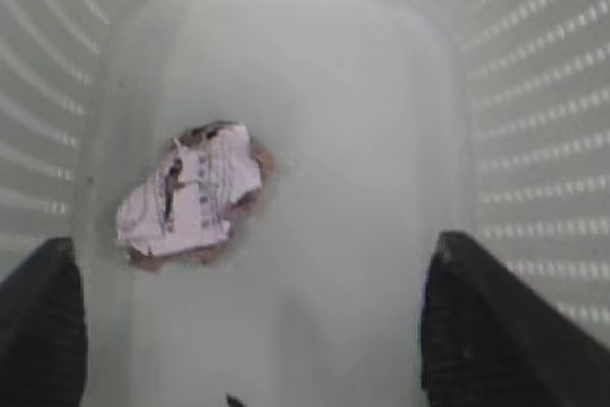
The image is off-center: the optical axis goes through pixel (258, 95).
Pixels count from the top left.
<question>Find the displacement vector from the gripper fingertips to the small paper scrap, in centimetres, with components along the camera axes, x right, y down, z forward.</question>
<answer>(-1.5, 0.0, 10.4)</answer>
